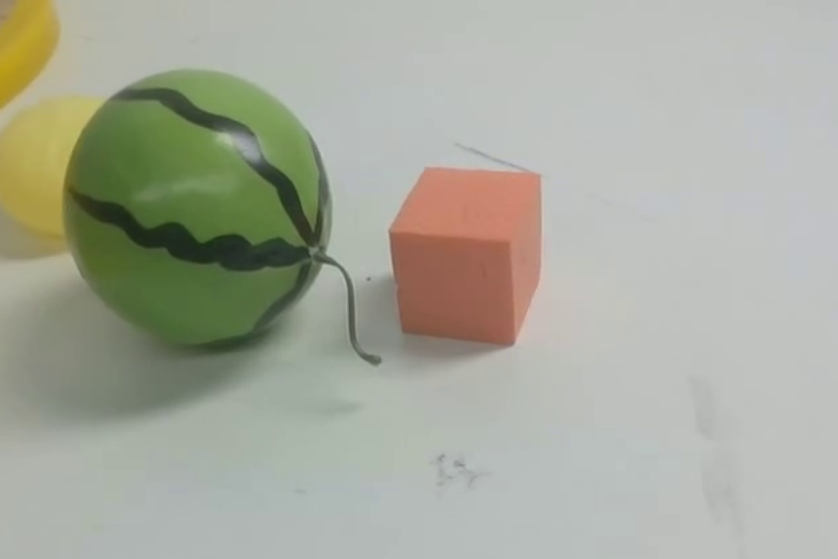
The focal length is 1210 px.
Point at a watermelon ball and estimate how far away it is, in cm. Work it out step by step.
Pixel: (197, 189)
Endpoints: (101, 106), (291, 304)
Apparent size = sqrt((291 - 101)**2 + (304 - 106)**2) = 274 px
True size ~ 7.4 cm
Depth = focal length * true size / apparent size = 1210 * 7.4 / 274 = 32.7 cm
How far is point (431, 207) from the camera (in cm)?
34.2
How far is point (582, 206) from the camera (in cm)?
39.2
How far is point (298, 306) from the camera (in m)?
0.376
